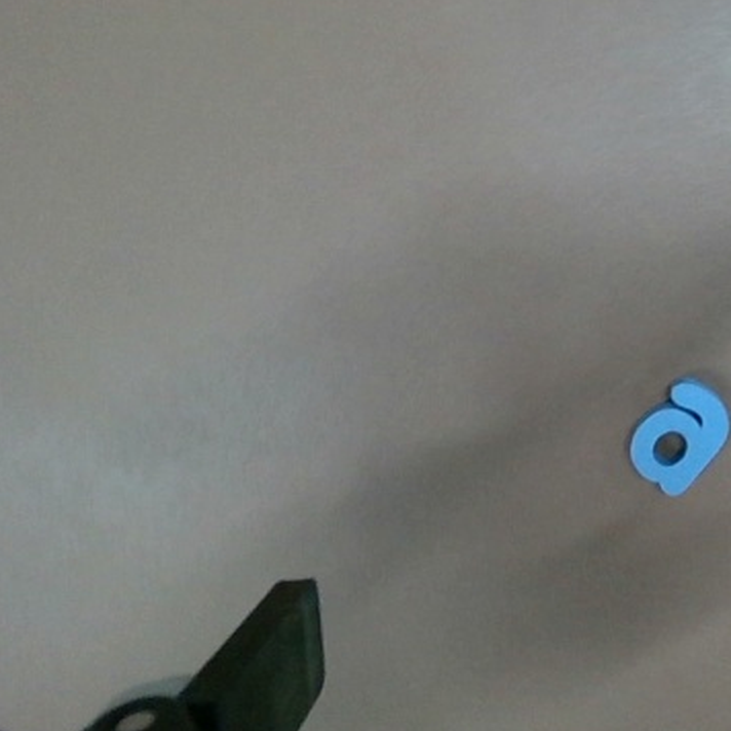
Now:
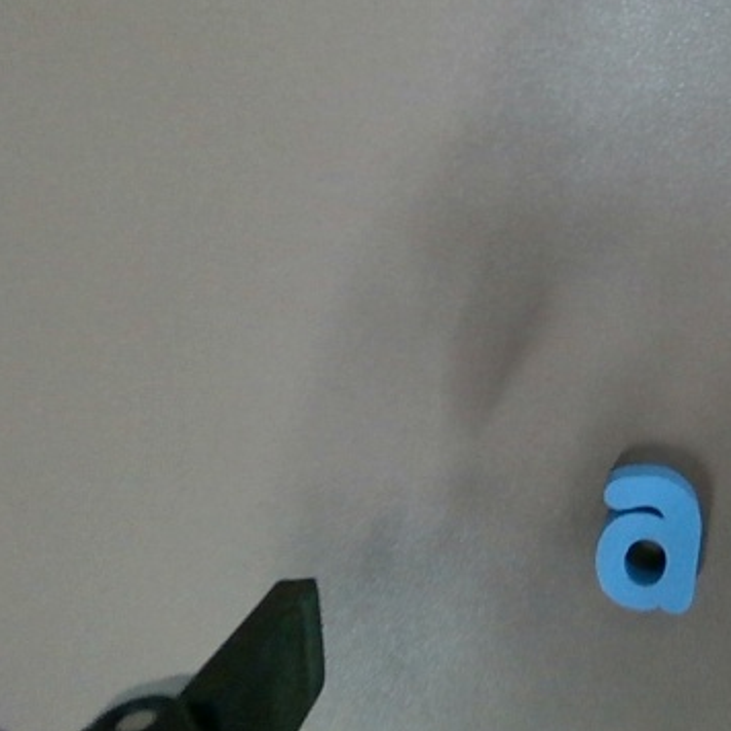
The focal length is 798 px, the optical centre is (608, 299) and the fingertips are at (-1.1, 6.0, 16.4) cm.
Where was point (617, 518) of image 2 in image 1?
[665, 408]
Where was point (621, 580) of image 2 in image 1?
[646, 453]
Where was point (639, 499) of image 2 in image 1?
[688, 402]
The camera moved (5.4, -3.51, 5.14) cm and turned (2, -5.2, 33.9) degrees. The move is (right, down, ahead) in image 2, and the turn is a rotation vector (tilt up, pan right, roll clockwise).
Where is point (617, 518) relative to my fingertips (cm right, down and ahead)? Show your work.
Match in image 1: (665, 408)
Lens distortion: small
With the camera's turn undone = (665, 408) rotated by (-2, 5.2, -33.9) degrees = (795, 364)
Parallax in x = 795 − 617 = 178 px
Pixels from centre = 795 − 608 = 187 px
Depth = (focal length × move right − pixels from centre × move ahead) / parallax = (798 × 5.4 − 187 × 5.14) / 178 = (4309.2 − 961.18) / 178 = 3348.02 / 178 = 18.8 cm
Right of the camera = (x − centre x) × depth / focal length = (617 − 608) × 18.8 / 798 = 0.2 cm
Down from the camera = (y − centre y) × depth / focal length = (518 − 299) × 18.8 / 798 = 5.2 cm
From the fingertips = (right, down, depth) − fingertips = (0.2, 5.2, 18.8) − (-1.1, 6.0, 16.4) = (1.3, -0.8, 2.4) cm
Would the fingertips close on that exact spot? no
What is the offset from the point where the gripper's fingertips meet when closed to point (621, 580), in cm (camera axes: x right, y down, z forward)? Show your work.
Match in image 1: (646, 453)
Lens distortion: small
With the camera's turn undone = (646, 453) rotated by (-2, 5.2, -33.9) degrees = (805, 413)
Parallax in x = 805 − 621 = 184 px
Pixels from centre = 805 − 608 = 197 px
Depth = (focal length × move right − pixels from centre × move ahead) / parallax = (798 × 5.4 − 197 × 5.14) / 184 = (4309.2 − 1012.58) / 184 = 3296.62 / 184 = 17.9 cm
Right of the camera = (x − centre x) × depth / focal length = (621 − 608) × 17.9 / 798 = 0.3 cm
Down from the camera = (y − centre y) × depth / focal length = (580 − 299) × 17.9 / 798 = 6.3 cm
From the fingertips = (right, down, depth) − fingertips = (0.3, 6.3, 17.9) − (-1.1, 6.0, 16.4) = (1.4, 0.3, 1.5) cm
Would the fingertips close on that exact spot? maybe
